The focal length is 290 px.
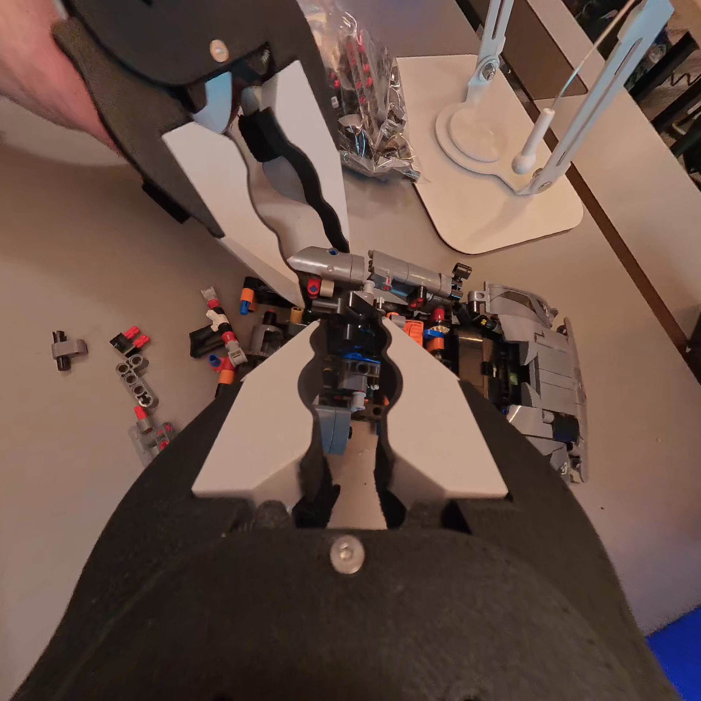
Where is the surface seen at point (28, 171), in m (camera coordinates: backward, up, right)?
(-0.200, 0.121, -0.219)

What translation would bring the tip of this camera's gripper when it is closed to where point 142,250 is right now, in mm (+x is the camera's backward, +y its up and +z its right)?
(-49, 53, -143)

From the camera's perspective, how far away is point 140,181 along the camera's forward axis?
214 millimetres

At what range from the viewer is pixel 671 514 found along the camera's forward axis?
222mm

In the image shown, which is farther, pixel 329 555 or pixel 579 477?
pixel 579 477

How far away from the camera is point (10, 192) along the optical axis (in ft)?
0.636

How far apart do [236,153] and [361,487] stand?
0.628ft

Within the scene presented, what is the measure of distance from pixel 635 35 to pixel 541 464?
230 millimetres

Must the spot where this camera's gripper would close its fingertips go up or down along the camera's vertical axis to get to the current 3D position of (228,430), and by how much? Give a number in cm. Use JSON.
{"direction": "down", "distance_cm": 3.6}

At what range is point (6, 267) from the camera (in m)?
0.182

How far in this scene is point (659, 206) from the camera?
12.70 inches

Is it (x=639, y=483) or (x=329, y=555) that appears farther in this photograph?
(x=639, y=483)

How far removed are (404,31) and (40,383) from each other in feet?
1.508

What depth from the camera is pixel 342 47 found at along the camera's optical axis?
0.821 feet

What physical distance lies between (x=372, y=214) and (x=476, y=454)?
224 mm

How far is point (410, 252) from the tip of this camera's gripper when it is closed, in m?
0.123

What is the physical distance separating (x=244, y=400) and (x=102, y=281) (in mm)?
177

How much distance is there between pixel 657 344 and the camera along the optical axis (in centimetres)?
26.7

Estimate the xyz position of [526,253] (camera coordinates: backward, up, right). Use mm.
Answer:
(-267, 88, 160)

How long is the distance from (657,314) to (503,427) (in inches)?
12.74

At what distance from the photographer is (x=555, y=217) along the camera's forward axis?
28.2 cm

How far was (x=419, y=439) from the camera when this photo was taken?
7.4cm

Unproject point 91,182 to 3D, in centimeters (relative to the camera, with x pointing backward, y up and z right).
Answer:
(-20.7, 11.8, -18.2)

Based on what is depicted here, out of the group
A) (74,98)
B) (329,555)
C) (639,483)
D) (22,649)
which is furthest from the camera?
(639,483)

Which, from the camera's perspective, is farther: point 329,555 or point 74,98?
point 74,98

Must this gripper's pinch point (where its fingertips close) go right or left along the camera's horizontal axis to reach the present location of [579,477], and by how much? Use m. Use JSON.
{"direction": "right", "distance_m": 0.143}

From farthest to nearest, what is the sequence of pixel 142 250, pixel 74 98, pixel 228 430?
pixel 142 250 → pixel 74 98 → pixel 228 430
